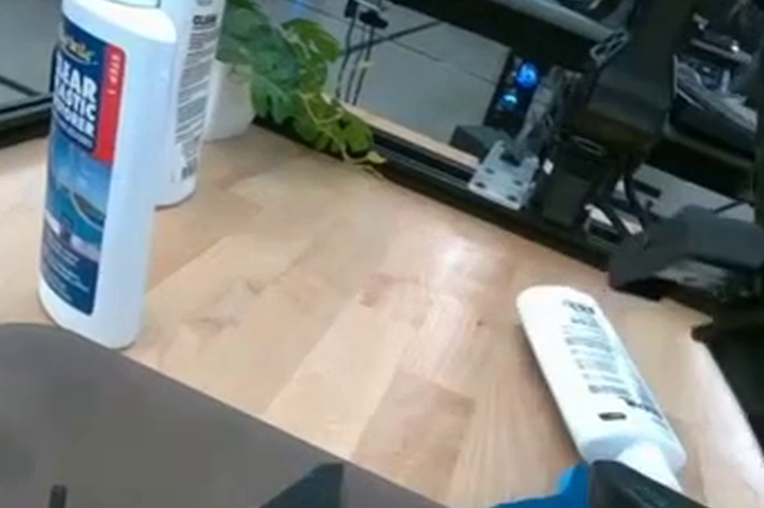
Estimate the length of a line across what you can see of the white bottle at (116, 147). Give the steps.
Physical size ≈ 5.1 cm
Edge pixels: (49, 142), (165, 152)
Size in pixels = √((165 - 49)² + (152 - 142)²) = 116 px
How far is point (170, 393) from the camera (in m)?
0.211
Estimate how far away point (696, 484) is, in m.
0.410
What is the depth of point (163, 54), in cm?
27.5
